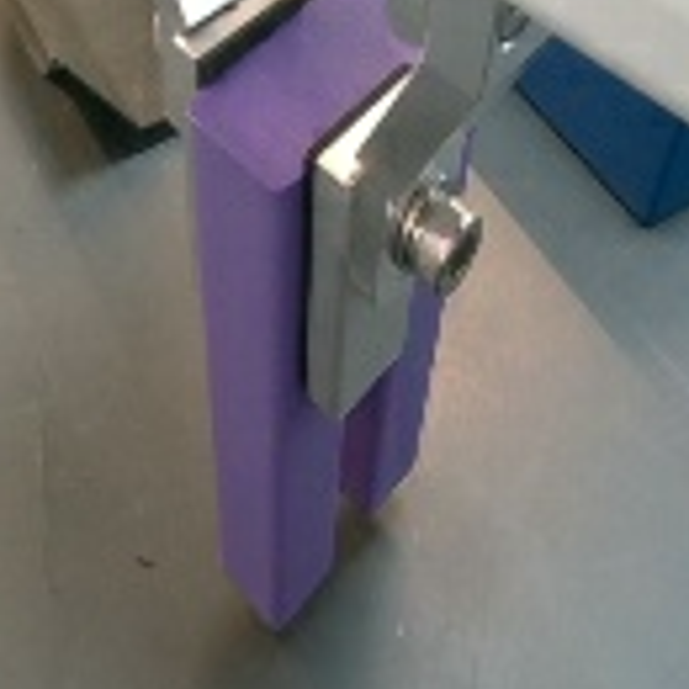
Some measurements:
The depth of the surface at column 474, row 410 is 24 centimetres.
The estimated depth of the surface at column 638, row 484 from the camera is 23 centimetres.
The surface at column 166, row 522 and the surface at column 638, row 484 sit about 13 centimetres from each other.
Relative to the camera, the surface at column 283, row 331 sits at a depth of 14 centimetres.
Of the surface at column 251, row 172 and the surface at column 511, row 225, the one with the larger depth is the surface at column 511, row 225.
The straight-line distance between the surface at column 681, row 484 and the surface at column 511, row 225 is 8 centimetres.
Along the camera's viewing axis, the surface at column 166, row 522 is 22 centimetres out.
